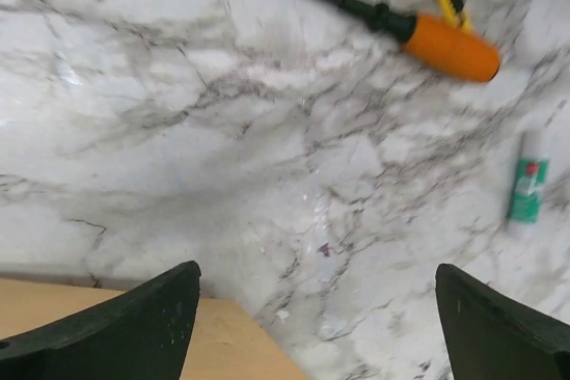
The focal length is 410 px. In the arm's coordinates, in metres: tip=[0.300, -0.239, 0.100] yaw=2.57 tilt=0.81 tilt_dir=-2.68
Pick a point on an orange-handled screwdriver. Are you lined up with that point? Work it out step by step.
Orange-handled screwdriver: pixel (455, 52)
Going straight down, the gripper lands at: (249, 227)
Error right in the image: about 0.116 m
Error up in the image: about 0.096 m
Image right, in the arm's axes = (cos(yaw), sin(yaw)) = (cos(2.57), sin(2.57)) = (-0.841, 0.541)
Image up, in the arm's axes = (-sin(yaw), cos(yaw)) = (-0.541, -0.841)
Move = error right * image right + error up * image up = 0.116 * (-0.841, 0.541) + 0.096 * (-0.541, -0.841) = (-0.149, -0.018) m
New position = tip + move = (0.300, -0.239) + (-0.149, -0.018) = (0.151, -0.257) m
Distance to move = sqrt((-0.149)^2 + (-0.018)^2) = 0.150 m
Lined up (within 0.02 m)? 0.150 >= 0.02, so no
